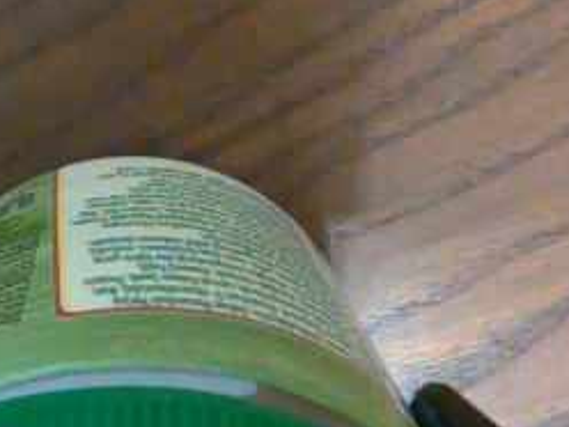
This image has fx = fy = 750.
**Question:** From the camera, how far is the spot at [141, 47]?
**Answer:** approximately 10.8cm

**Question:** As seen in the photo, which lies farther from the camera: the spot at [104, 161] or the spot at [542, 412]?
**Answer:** the spot at [542, 412]

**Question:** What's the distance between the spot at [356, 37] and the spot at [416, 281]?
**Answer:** approximately 4.1cm

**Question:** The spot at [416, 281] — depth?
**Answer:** approximately 12.6cm

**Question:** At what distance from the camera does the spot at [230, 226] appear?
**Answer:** approximately 9.6cm

